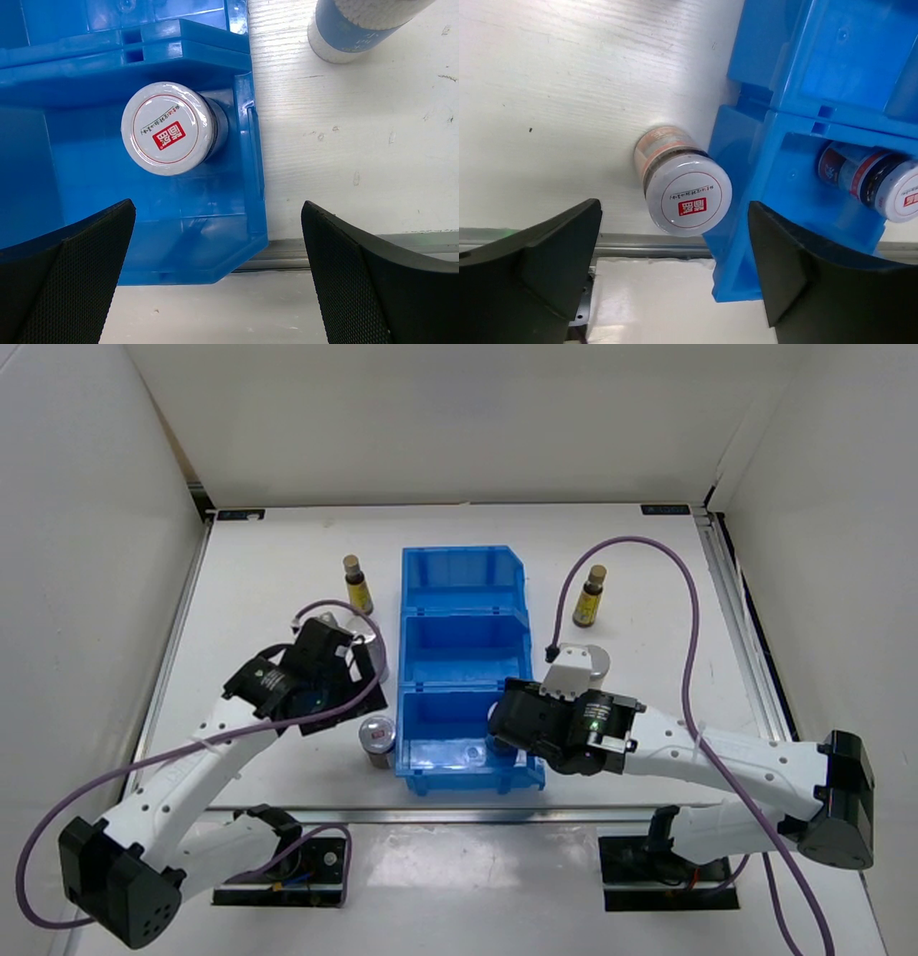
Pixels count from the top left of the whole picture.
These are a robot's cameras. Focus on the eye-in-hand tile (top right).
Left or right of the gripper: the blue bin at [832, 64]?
Right
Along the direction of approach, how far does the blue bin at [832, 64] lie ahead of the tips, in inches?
7.4 inches
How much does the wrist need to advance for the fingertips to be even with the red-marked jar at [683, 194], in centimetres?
3.0 centimetres
